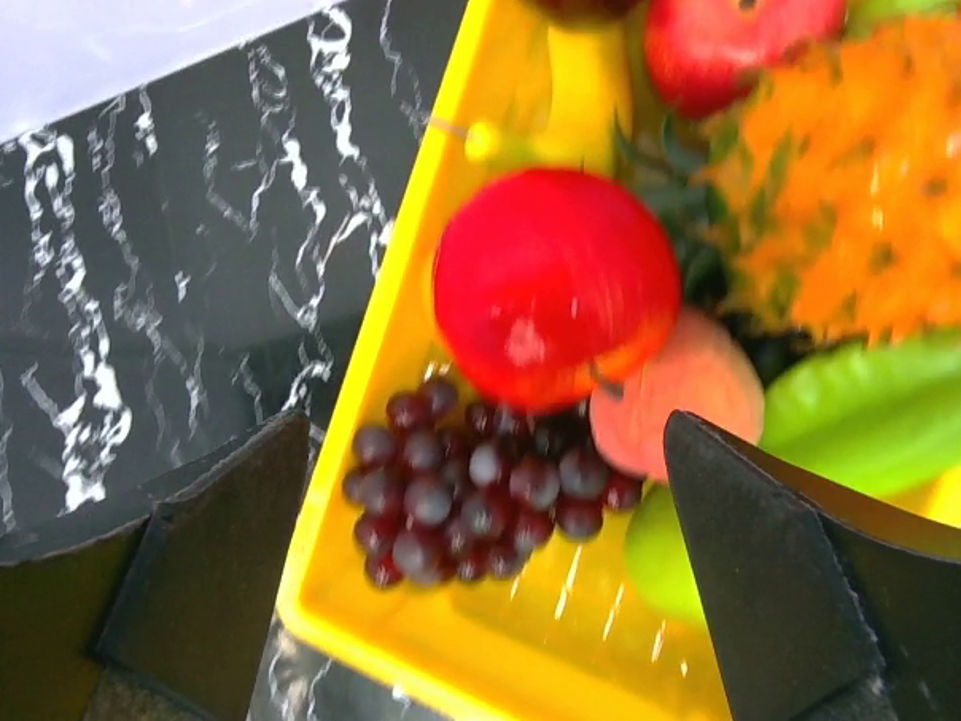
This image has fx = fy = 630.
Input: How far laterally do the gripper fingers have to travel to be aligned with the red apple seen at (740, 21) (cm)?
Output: Right 9.8 centimeters
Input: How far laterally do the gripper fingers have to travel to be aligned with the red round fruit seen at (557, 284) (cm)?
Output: Right 2.0 centimeters
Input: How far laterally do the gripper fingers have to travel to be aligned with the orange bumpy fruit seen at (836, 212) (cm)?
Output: Right 9.8 centimeters
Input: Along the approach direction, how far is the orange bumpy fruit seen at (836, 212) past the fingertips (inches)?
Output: Around 2.3 inches
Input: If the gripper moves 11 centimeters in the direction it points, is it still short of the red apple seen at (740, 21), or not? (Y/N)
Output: Y
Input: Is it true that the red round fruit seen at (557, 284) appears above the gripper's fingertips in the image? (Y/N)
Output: Y
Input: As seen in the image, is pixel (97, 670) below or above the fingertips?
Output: Below
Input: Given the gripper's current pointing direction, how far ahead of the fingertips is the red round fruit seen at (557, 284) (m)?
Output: Around 0.045 meters
